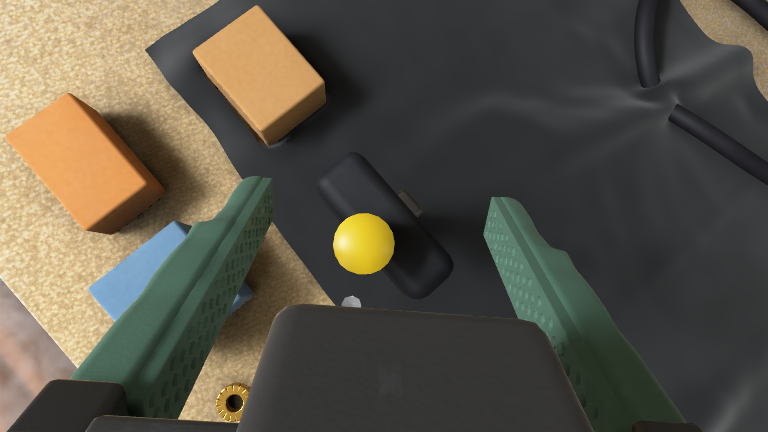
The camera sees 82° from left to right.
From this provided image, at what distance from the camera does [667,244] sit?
1.472 feet

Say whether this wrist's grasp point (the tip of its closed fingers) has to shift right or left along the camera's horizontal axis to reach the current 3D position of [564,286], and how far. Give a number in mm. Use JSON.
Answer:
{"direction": "right", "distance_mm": 48}

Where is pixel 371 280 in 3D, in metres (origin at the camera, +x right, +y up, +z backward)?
(-0.011, -0.059, -0.406)

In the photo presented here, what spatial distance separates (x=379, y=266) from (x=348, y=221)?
0.058 ft

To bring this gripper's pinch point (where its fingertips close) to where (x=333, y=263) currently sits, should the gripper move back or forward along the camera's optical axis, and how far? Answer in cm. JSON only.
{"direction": "forward", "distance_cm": 23.4}

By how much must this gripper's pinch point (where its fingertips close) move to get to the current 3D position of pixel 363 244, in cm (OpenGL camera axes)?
(-0.6, -1.2, 2.7)

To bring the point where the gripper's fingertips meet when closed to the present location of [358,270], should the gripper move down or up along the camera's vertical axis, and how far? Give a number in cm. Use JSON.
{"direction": "down", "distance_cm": 2.1}

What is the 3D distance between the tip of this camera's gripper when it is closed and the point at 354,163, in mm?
20

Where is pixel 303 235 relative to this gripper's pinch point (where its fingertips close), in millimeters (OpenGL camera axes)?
(-72, -21, -235)

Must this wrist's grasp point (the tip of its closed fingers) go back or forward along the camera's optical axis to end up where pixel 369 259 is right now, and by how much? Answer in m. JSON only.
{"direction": "back", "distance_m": 0.028}

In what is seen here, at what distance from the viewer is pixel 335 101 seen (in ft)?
1.370

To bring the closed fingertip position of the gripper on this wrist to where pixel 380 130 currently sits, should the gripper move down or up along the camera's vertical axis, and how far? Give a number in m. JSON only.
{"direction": "up", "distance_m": 0.078}

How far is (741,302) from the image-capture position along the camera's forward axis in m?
0.452

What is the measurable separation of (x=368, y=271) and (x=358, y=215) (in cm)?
1.8

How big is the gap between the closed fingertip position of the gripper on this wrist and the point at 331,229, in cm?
24.2

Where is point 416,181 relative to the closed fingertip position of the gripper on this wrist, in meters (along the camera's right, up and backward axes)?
(0.032, 0.030, -0.258)

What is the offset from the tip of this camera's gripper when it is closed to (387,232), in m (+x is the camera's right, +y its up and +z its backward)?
(0.002, -0.009, 0.024)

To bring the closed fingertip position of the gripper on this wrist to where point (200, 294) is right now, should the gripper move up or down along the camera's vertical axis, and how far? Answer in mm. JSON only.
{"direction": "down", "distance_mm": 21}

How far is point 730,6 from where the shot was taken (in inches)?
19.48

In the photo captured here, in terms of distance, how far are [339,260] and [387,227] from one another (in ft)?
0.062
